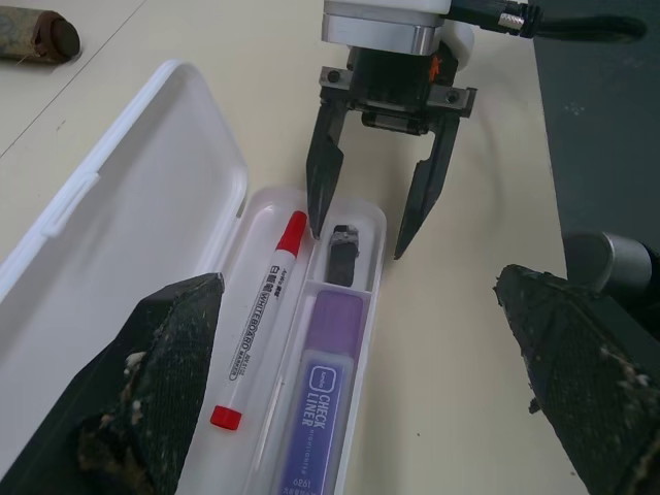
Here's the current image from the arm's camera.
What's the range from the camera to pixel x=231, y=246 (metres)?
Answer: Around 0.241 meters.
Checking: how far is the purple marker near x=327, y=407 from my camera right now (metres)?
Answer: Around 0.182 meters.
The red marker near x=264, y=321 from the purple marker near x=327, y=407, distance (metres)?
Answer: Around 0.059 meters.
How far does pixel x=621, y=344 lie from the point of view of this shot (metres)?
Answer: Around 0.063 meters.
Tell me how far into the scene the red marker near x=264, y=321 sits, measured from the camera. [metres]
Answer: Around 0.217 meters.
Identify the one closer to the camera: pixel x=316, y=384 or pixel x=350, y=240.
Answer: Pixel x=316, y=384.
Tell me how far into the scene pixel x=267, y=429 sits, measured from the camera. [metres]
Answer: Around 0.190 meters.
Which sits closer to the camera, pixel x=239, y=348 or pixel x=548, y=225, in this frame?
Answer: Pixel x=239, y=348.
